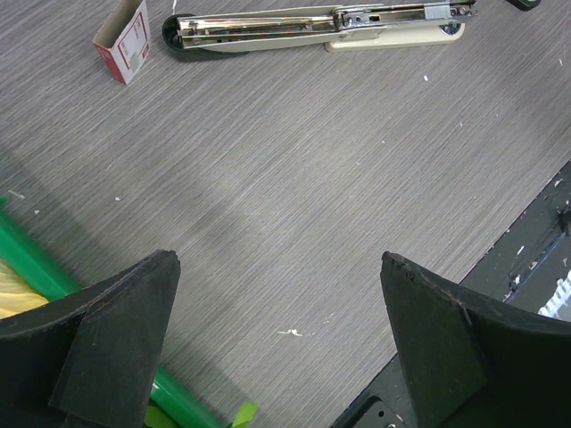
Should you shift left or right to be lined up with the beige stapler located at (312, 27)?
right
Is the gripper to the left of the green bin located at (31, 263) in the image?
No.
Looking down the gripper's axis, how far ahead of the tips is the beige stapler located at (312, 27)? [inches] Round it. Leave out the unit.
9
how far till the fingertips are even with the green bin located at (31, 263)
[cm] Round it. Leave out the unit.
3
